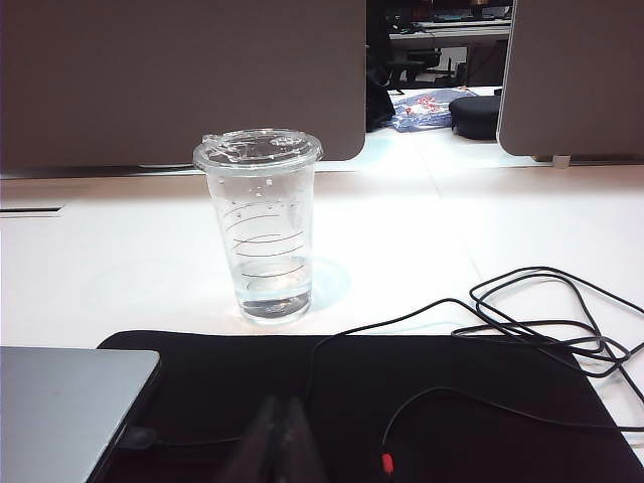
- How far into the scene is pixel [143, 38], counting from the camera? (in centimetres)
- roughly 62.7 centimetres
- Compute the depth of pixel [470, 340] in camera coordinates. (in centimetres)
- roughly 34.7 centimetres
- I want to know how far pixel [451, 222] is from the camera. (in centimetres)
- roughly 54.9 centimetres
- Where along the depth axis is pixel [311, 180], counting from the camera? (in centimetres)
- roughly 34.6 centimetres
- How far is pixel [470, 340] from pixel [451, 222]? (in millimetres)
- roughly 228 millimetres
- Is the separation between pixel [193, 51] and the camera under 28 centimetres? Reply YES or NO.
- NO
